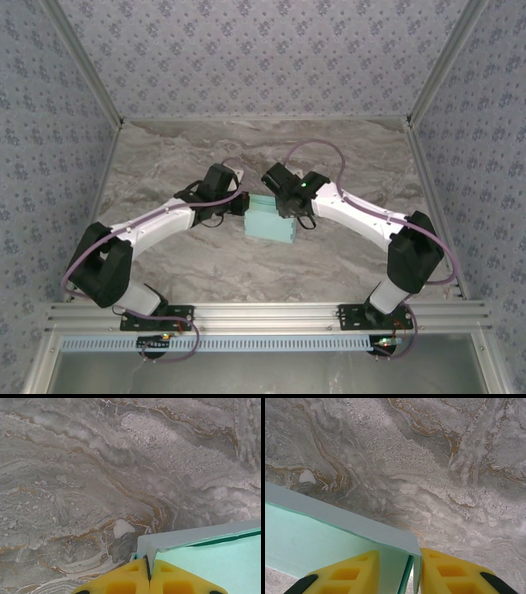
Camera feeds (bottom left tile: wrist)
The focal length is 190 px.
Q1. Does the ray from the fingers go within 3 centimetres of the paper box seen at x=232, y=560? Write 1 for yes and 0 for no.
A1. 0

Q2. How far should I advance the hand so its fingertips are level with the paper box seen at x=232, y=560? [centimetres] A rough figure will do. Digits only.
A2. 3

